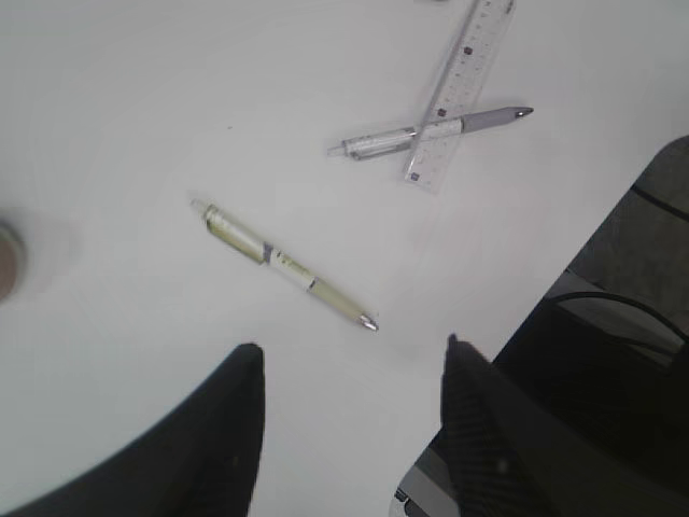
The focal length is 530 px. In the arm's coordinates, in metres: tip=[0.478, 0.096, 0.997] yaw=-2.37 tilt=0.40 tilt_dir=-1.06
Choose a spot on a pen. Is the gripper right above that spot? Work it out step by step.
Pen: at (221, 223)
Going straight down, the gripper lands at: (312, 294)
Gap right in the picture ≈ -0.059 m
Gap up in the picture ≈ 0.047 m
Picture right, in the arm's axes = (cos(yaw), sin(yaw)) = (cos(-2.37), sin(-2.37)) = (-0.717, -0.697)
Picture up, in the arm's axes = (-sin(yaw), cos(yaw)) = (0.697, -0.717)
Move = gap right × picture right + gap up × picture up = -0.059 × (-0.717, -0.697) + 0.047 × (0.697, -0.717) = (0.075, 0.007) m
Goal = tip + move = (0.478, 0.096) + (0.075, 0.007) = (0.553, 0.103) m
Length of the move = √(0.075² + 0.007²) = 0.075 m
Lined up (within 0.02 m)? 0.075 ≥ 0.02, so no
